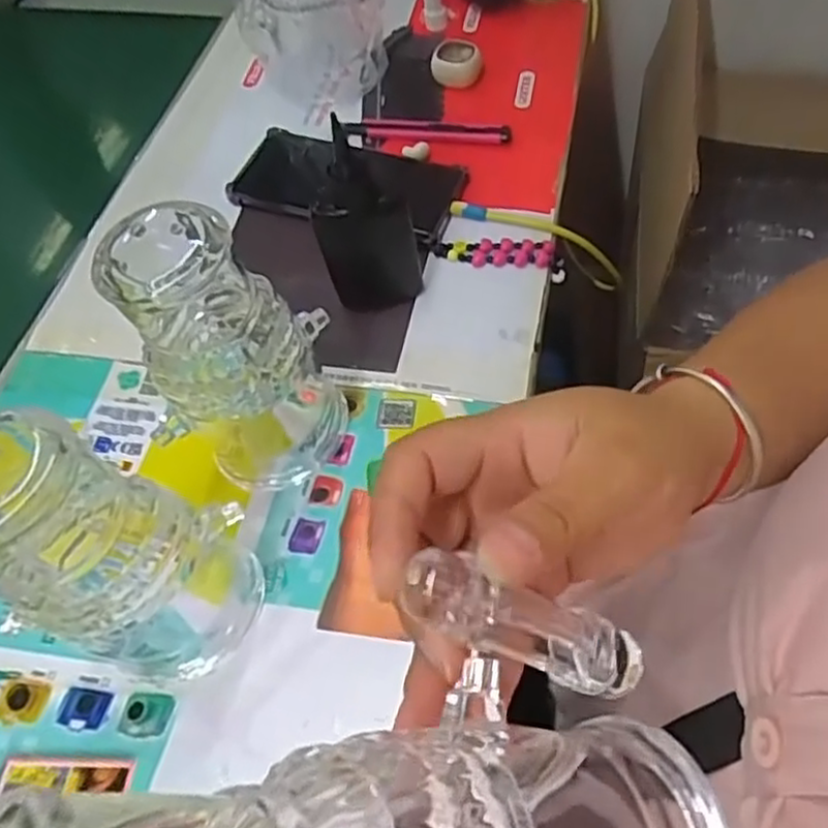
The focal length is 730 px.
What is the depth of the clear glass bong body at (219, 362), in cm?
36.4
